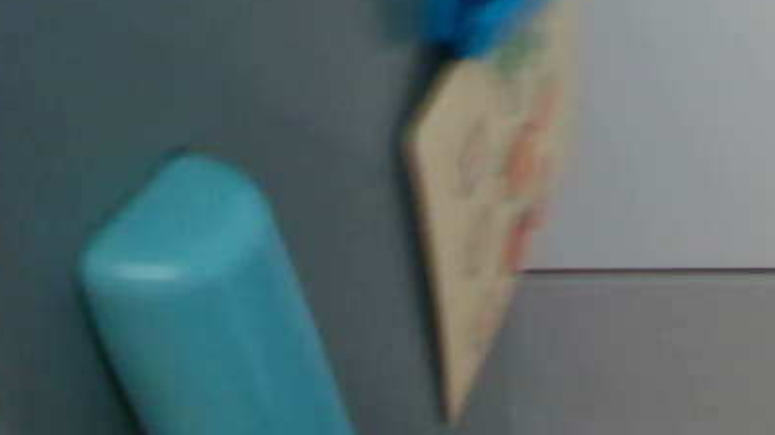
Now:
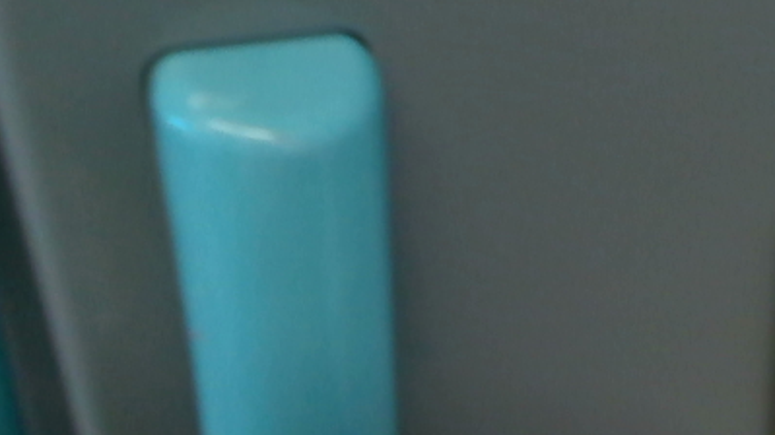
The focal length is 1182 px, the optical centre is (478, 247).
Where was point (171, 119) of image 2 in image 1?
moved
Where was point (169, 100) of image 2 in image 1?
moved
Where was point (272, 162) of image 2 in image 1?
moved
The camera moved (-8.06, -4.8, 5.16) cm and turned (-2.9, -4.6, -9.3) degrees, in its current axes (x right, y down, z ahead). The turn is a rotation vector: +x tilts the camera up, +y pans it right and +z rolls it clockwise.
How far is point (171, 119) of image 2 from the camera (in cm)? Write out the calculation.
In image 1: it moved, so can't triangulate
Estimated depth ≈ 11.1 cm
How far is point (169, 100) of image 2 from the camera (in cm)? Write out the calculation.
In image 1: it moved, so can't triangulate
Estimated depth ≈ 11.2 cm
